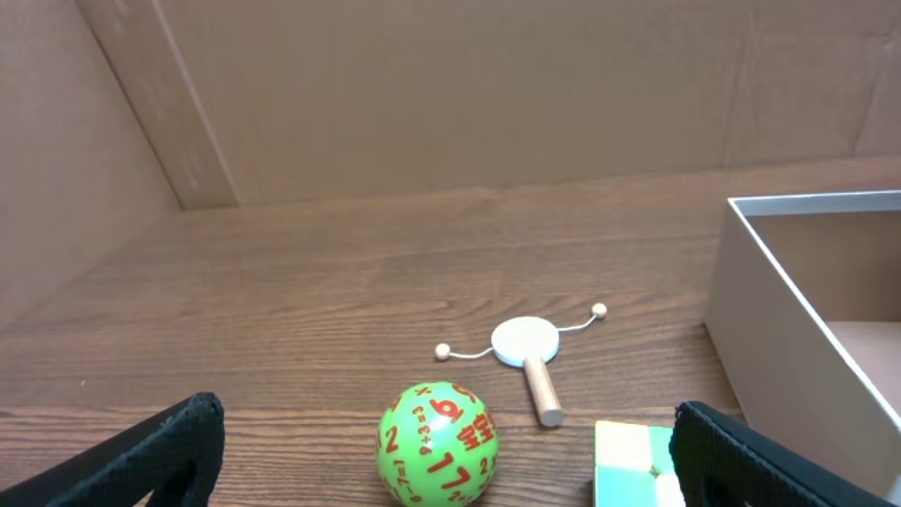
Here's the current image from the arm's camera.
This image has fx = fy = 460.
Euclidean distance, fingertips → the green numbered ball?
Around 5.3in

